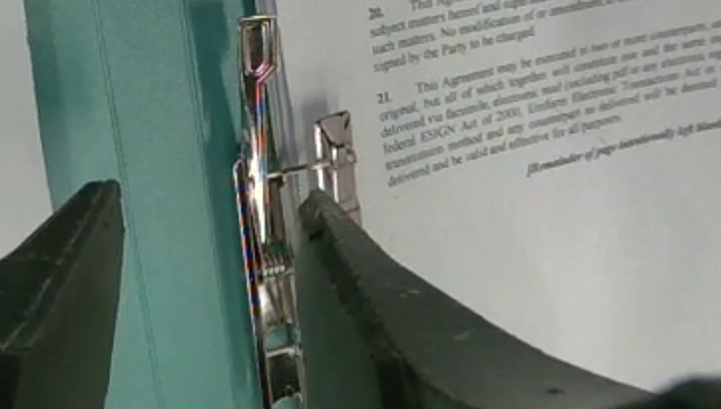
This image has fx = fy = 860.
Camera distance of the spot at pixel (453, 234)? About 25.1 cm from the camera.
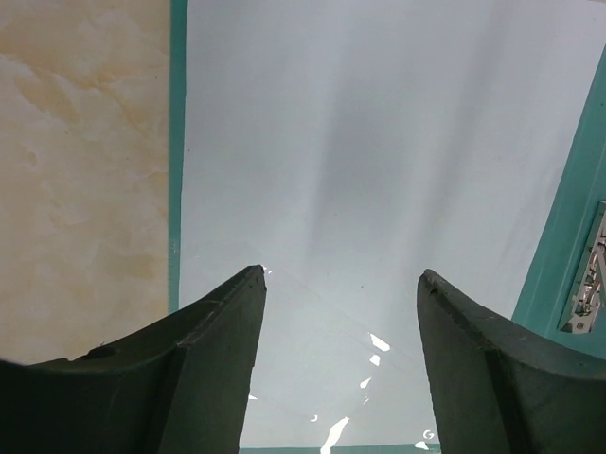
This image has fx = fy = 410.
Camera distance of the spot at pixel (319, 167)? About 22.2 cm from the camera.
